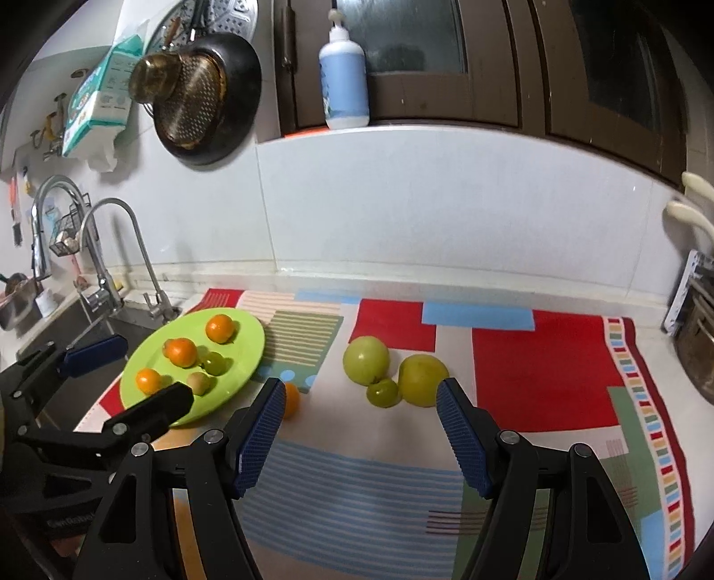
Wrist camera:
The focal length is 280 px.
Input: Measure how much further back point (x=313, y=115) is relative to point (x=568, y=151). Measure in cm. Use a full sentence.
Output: The range offset of point (x=313, y=115) beyond point (x=568, y=151) is 12 centimeters.
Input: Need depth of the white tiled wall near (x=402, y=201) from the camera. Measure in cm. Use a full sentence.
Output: The scene depth at the white tiled wall near (x=402, y=201) is 33 centimeters.
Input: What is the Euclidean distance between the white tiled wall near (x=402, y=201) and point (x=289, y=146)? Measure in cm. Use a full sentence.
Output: Measured point to point, the white tiled wall near (x=402, y=201) and point (x=289, y=146) are 17 centimeters apart.
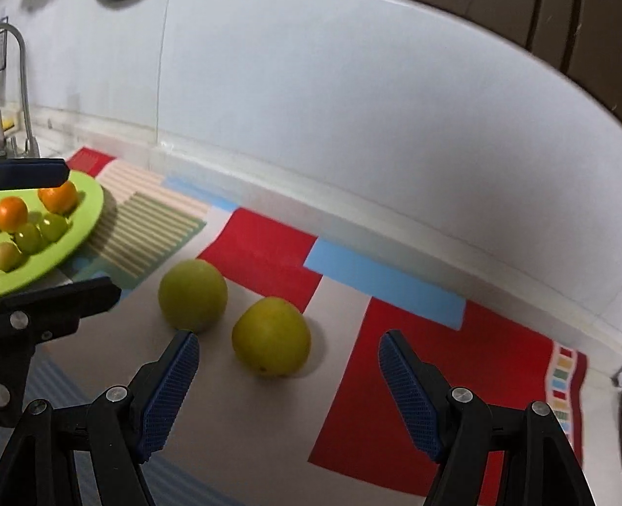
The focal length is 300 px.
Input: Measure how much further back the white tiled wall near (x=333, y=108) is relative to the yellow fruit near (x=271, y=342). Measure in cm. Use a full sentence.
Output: The range offset of the white tiled wall near (x=333, y=108) beyond the yellow fruit near (x=271, y=342) is 8 centimeters.
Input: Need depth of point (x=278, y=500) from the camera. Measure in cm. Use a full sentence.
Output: The scene depth at point (x=278, y=500) is 12 centimeters.
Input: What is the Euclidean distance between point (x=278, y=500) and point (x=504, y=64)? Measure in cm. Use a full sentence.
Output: Measured point to point, point (x=278, y=500) and point (x=504, y=64) are 33 centimeters apart.
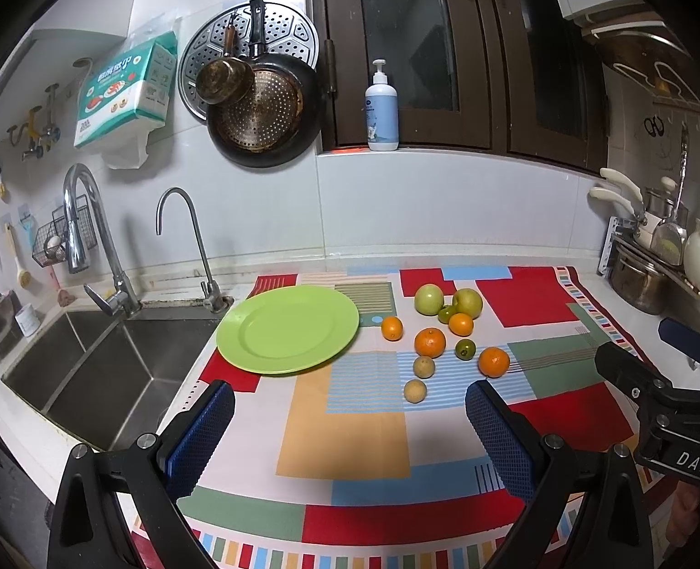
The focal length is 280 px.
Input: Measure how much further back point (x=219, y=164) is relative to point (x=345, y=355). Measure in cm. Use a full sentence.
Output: The range offset of point (x=219, y=164) beyond point (x=345, y=355) is 11 centimeters.
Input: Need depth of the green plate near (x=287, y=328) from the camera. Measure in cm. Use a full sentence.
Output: The scene depth at the green plate near (x=287, y=328) is 42 centimeters.
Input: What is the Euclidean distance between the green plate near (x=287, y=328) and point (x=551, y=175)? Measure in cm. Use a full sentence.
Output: Measured point to point, the green plate near (x=287, y=328) and point (x=551, y=175) are 62 centimeters apart.
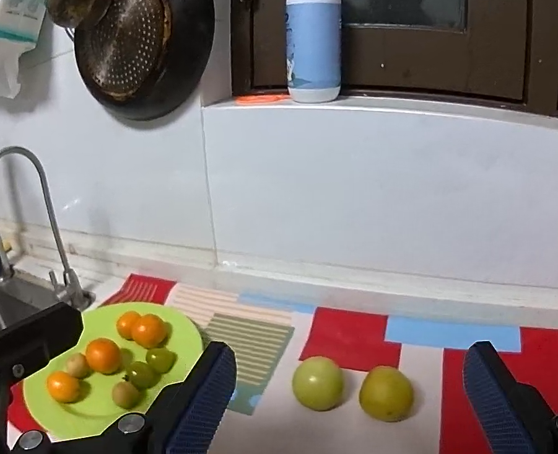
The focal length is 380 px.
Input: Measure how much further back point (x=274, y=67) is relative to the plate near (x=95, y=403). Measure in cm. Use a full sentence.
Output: The range offset of point (x=274, y=67) beyond the plate near (x=95, y=403) is 12 centimeters.
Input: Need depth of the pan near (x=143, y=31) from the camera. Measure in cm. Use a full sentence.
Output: The scene depth at the pan near (x=143, y=31) is 37 centimeters.
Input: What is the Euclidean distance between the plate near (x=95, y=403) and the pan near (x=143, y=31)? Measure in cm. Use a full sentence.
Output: Measured point to point, the plate near (x=95, y=403) and the pan near (x=143, y=31) are 39 centimeters apart.
